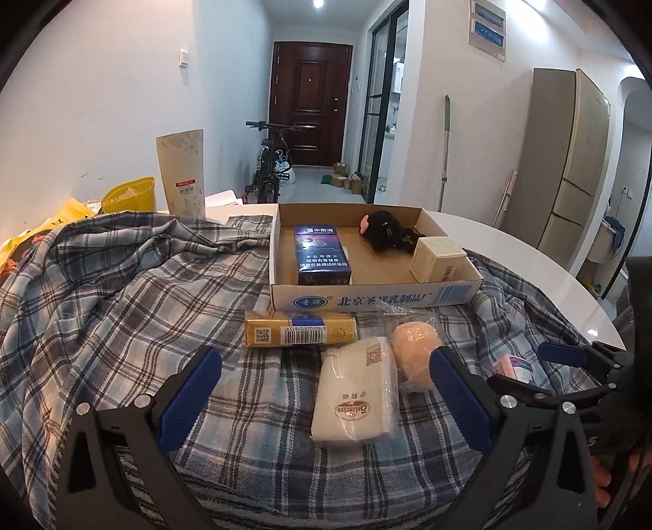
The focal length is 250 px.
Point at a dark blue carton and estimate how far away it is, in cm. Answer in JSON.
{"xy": [322, 255], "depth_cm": 25.1}
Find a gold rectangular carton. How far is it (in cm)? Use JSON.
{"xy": [300, 329], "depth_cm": 17.9}
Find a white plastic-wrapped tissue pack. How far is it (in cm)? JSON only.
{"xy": [357, 394], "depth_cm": 15.0}
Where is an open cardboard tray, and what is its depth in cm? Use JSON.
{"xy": [367, 300], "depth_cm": 24.2}
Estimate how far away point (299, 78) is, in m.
2.969
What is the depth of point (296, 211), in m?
0.364
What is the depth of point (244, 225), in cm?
39.3
